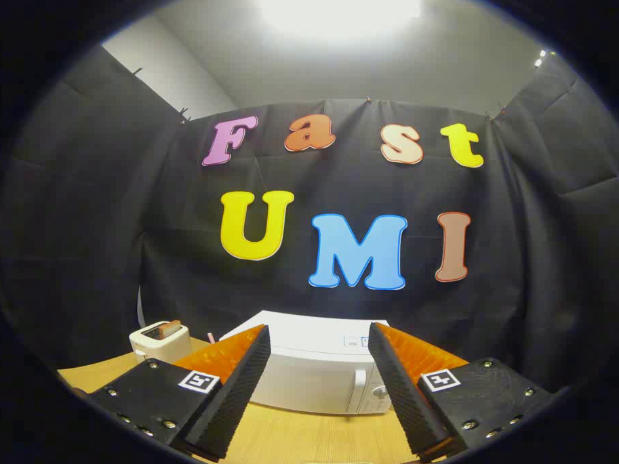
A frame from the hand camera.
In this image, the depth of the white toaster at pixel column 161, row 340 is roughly 436mm.
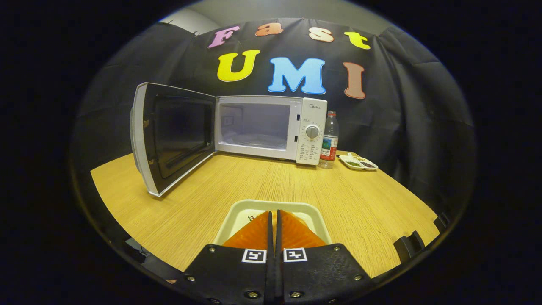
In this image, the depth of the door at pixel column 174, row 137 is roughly 259mm.
